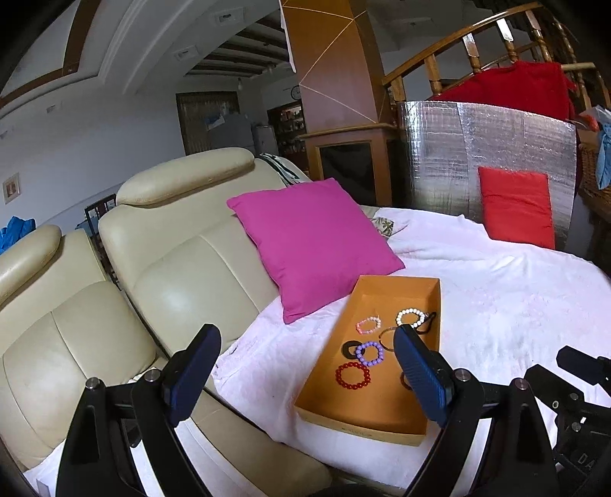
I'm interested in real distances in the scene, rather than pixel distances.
Distance from pixel (x=188, y=142) to pixel (x=335, y=70)?
147.9in
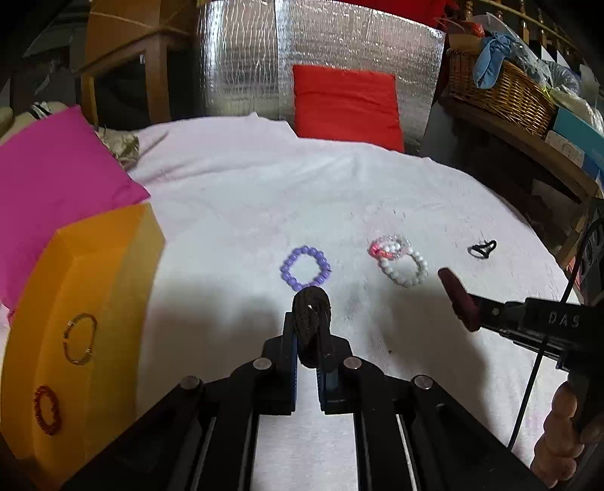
Distance from pixel (x=343, y=200) to pixel (x=299, y=227)?
4.0in
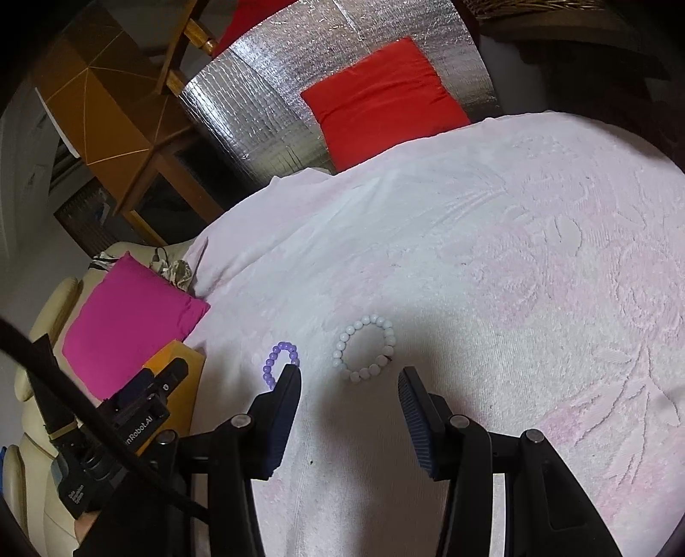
Distance from pixel (x=543, y=240) to pixel (x=536, y=310)?
3.2in
